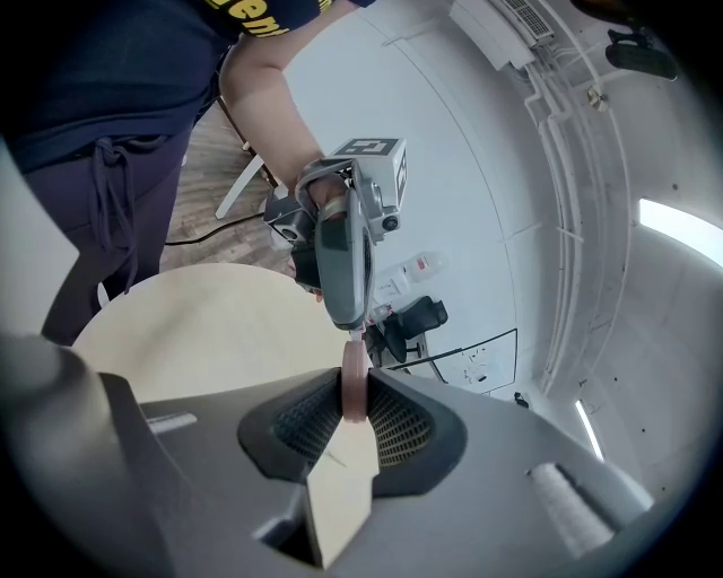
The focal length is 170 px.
Input: Report the depth value at the spot at pixel (455, 358). Answer in mm.
Output: 1517 mm
Input: The spot at pixel (436, 262) or the pink case at (355, 391): which one is farther away from the camera?
Output: the spot at pixel (436, 262)
Input: Can you tell how much farther the camera is from the spot at pixel (410, 182) than from the spot at pixel (229, 301) in mm?
Output: 1228 mm
